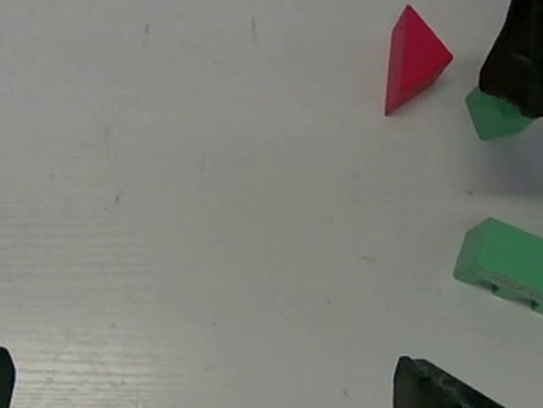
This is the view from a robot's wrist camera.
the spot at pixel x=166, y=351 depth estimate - 363 mm
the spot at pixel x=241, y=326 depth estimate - 375 mm
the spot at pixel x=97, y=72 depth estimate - 407 mm
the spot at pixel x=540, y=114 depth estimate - 331 mm
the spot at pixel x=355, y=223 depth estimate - 406 mm
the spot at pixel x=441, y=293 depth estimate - 402 mm
